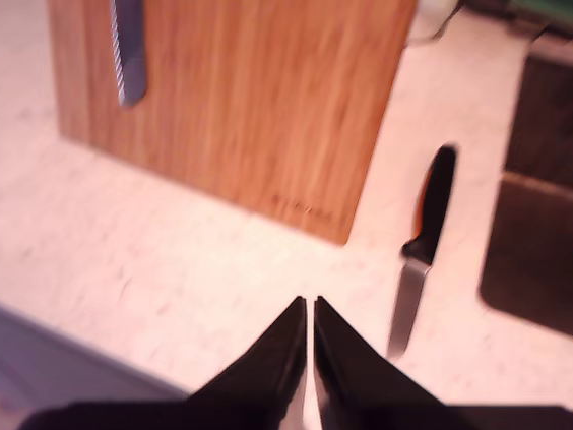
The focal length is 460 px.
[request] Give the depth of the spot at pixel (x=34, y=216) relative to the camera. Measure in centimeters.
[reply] 37.2 cm.
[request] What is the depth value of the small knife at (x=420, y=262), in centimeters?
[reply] 34.0 cm.
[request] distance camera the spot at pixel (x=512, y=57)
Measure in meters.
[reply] 0.526 m.
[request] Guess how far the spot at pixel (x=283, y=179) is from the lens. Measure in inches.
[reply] 13.6 in.
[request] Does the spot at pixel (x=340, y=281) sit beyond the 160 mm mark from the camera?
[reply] Yes.
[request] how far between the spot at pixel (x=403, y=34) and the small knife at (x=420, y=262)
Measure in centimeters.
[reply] 16.2 cm.
